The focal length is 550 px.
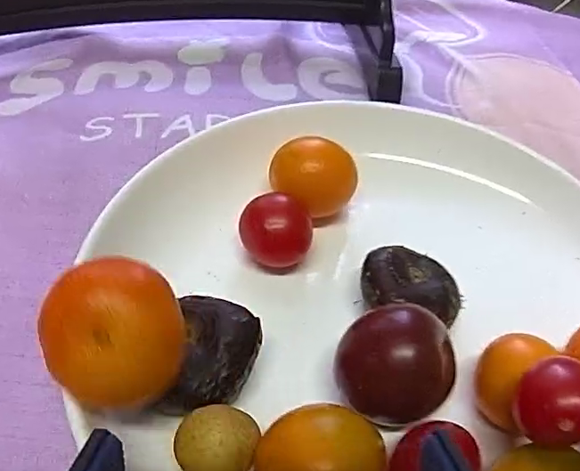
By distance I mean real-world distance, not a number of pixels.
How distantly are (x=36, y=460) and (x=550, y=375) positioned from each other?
170 millimetres

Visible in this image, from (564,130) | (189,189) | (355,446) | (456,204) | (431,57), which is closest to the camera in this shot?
(355,446)

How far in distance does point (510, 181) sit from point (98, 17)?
0.957 feet

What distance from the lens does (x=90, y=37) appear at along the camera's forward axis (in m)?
0.368

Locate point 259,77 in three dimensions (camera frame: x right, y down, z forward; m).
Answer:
(-0.019, -0.102, 0.342)

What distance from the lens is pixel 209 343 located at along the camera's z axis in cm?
17.7

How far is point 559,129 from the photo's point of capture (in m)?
0.341

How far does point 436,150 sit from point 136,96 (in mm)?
176

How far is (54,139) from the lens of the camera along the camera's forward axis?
283 mm

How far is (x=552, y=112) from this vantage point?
0.353m

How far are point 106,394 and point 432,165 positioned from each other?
201 mm

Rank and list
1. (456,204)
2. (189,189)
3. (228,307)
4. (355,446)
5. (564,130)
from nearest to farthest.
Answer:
(355,446) → (228,307) → (189,189) → (456,204) → (564,130)

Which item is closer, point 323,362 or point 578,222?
point 323,362

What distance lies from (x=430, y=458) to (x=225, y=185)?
0.555 feet

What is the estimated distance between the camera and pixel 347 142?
0.276 meters

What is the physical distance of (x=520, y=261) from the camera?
249mm

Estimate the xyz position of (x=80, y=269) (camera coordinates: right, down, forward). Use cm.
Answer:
(-5.9, 0.9, 14.6)

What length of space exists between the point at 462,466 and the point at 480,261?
16.2 cm

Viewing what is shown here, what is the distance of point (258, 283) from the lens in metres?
0.227

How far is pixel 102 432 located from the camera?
10.6 centimetres

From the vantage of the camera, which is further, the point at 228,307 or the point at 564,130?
the point at 564,130

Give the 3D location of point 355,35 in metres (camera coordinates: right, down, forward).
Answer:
(0.049, -0.150, 0.389)

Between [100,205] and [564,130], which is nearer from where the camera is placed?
[100,205]
